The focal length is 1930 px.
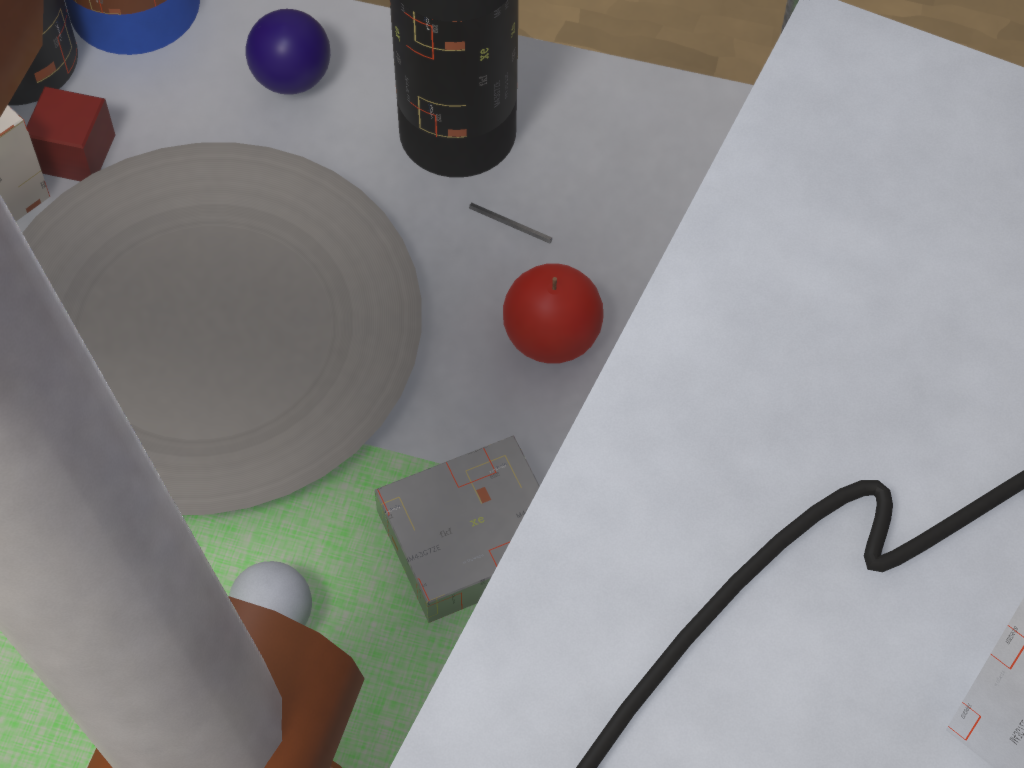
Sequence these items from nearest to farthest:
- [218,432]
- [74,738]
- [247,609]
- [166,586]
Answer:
[166,586], [247,609], [74,738], [218,432]

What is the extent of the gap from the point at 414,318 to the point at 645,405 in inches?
15.82

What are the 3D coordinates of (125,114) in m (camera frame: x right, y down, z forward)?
(-0.251, -0.175, 1.251)

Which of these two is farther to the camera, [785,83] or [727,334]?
[785,83]

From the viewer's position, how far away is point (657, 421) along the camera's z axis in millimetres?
768

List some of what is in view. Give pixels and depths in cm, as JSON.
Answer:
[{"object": "box", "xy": [457, 523], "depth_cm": 107.4}]

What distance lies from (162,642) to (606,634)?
164mm

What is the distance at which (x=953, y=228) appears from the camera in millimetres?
816

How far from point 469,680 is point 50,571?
17.2 centimetres

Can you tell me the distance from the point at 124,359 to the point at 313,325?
0.114 meters

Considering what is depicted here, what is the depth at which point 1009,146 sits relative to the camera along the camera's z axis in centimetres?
83.8

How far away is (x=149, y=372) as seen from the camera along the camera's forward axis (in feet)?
3.770

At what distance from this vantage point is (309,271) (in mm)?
1186

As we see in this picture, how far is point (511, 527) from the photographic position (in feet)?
3.520

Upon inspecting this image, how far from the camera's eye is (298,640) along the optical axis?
2.683 ft

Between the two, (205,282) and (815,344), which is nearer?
(815,344)

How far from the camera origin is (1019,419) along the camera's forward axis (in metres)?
0.770

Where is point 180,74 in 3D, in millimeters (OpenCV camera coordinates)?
(-218, -204, 1268)
